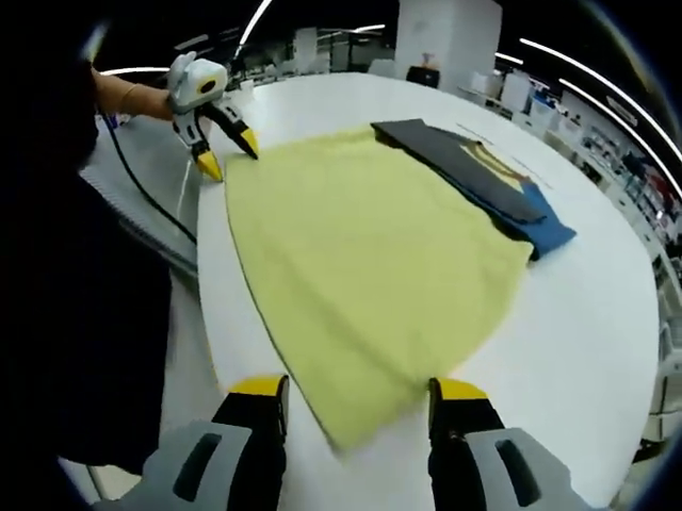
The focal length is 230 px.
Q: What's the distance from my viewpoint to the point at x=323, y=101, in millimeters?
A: 496
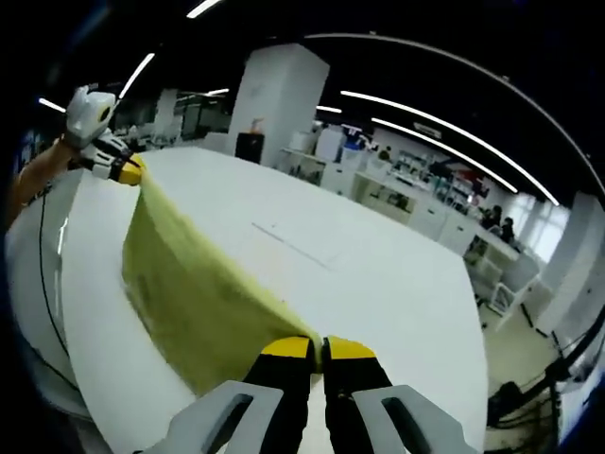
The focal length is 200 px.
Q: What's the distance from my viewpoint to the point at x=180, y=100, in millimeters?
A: 3371
